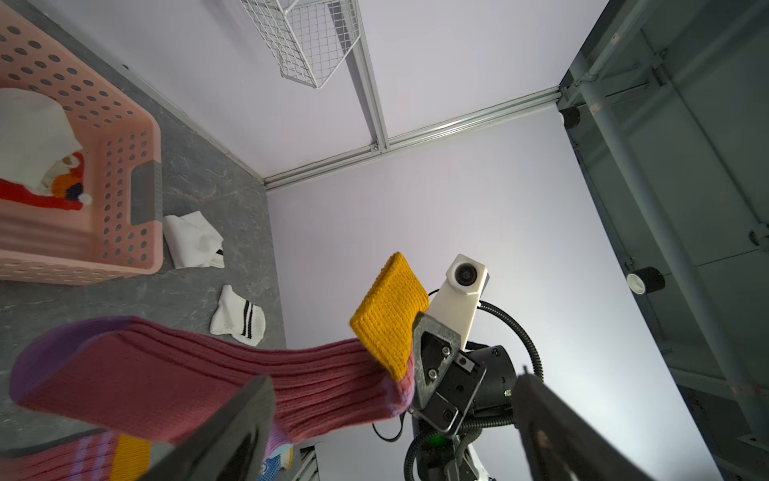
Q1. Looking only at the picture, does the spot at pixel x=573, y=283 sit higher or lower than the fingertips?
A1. higher

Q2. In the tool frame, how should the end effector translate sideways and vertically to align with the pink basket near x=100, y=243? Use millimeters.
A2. 350 mm to the left; 66 mm down

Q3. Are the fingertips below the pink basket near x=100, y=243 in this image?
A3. yes

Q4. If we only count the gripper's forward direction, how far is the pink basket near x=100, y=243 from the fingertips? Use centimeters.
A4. about 22.8 cm

